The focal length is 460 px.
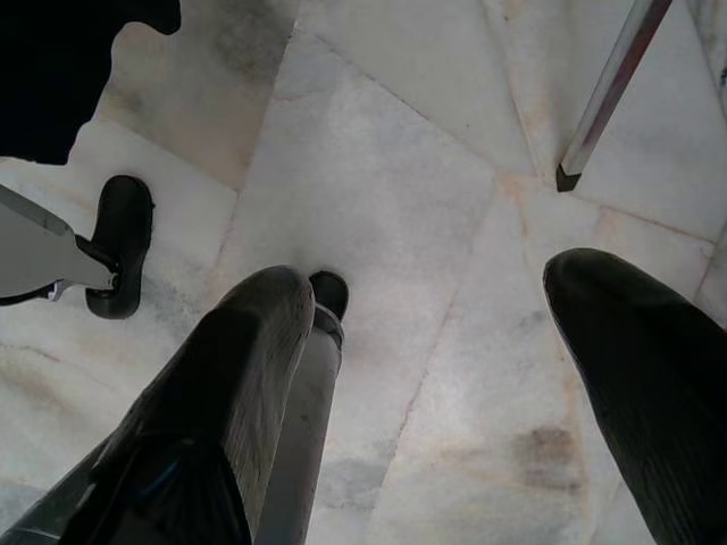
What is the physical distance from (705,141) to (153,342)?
0.803 m

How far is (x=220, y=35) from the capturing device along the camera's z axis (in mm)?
599

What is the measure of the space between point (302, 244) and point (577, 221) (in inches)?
14.74

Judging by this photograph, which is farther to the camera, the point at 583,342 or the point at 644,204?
the point at 644,204

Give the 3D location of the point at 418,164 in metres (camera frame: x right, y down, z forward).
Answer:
(0.068, -0.134, 0.615)

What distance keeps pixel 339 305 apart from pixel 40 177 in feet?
1.447

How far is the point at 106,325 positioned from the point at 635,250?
745 millimetres

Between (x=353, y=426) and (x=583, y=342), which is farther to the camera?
(x=353, y=426)

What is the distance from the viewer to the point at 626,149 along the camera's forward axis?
2.016 feet

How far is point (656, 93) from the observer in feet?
1.993

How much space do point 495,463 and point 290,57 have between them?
0.635 metres

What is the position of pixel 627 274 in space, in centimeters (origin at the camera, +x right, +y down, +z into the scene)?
(4.7, 0.2, 8.4)

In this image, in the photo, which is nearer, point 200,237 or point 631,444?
point 631,444

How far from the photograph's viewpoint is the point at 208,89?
606 millimetres

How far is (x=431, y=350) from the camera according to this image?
64.4 cm

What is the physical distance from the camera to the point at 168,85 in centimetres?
60.5

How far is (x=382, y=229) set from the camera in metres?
0.624

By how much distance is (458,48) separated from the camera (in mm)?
601

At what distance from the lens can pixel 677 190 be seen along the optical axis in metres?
0.622

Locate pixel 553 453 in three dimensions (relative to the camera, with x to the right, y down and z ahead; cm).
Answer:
(27.0, 27.5, 66.6)

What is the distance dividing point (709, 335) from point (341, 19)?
631mm
